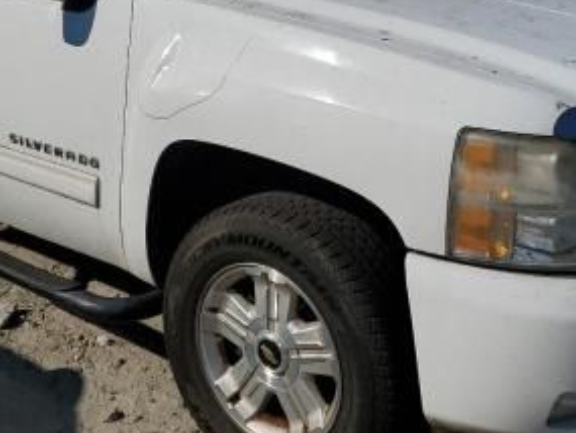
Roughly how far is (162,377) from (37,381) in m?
0.42

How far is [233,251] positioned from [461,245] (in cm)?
67

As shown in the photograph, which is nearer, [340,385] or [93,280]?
[340,385]

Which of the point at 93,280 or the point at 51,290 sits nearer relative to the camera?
the point at 51,290

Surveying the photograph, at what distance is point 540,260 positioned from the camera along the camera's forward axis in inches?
95.5

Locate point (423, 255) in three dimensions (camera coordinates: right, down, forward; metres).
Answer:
(0.31, 0.09, 2.50)

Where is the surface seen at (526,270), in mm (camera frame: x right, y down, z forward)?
(536, 118, 2433)

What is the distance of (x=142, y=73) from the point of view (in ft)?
9.79

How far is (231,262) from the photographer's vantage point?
9.46ft

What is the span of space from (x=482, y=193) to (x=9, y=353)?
204 centimetres

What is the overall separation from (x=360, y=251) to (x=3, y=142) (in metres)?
1.42

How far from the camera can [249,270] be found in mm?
2873

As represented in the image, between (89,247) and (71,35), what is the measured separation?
0.68 m

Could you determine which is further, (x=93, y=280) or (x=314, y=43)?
(x=93, y=280)

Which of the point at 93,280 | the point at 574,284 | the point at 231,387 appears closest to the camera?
the point at 574,284

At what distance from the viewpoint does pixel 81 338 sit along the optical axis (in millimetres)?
3877

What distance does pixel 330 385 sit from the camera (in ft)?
9.44

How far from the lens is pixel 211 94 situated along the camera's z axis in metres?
2.80

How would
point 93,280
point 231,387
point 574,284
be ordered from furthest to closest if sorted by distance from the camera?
1. point 93,280
2. point 231,387
3. point 574,284

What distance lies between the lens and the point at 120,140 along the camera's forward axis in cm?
307

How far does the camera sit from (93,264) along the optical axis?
4.42m

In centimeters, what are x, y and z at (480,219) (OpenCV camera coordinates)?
(43, 1, 242)

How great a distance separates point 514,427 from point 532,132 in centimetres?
69
